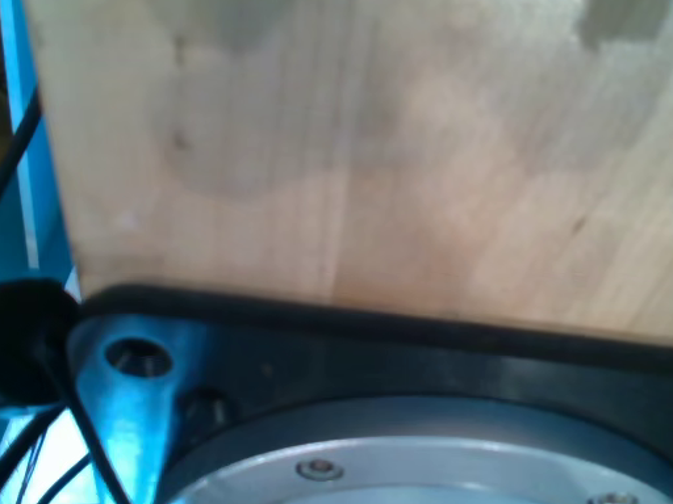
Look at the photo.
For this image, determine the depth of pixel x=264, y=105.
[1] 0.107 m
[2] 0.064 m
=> 1
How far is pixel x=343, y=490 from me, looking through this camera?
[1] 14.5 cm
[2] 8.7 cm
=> 1
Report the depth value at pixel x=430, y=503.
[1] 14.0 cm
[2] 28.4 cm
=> 1
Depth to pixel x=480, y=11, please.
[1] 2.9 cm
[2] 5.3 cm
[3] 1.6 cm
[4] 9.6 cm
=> 4
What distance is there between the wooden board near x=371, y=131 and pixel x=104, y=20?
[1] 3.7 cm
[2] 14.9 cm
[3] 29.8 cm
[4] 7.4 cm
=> 1
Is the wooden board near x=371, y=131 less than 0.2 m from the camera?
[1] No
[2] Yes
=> 2
